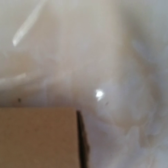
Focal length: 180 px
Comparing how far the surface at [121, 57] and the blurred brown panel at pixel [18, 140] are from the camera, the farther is the surface at [121, 57].
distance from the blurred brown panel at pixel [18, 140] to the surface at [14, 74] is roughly 1.4 inches
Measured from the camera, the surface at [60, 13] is 3.1 inches away.
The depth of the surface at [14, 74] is 3.5 inches.
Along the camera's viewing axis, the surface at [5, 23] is 3.0 inches out.
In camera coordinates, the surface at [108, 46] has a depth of 3.5 inches.
